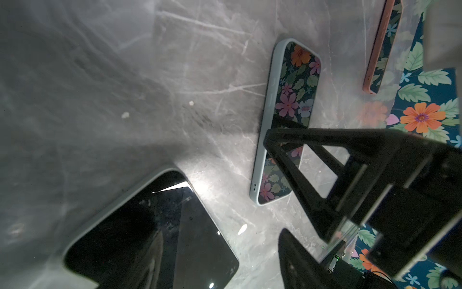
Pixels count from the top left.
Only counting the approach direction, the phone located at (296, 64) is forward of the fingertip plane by 103mm.
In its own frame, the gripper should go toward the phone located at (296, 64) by 71mm right and 84mm up.
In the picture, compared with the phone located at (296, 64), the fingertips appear lower.
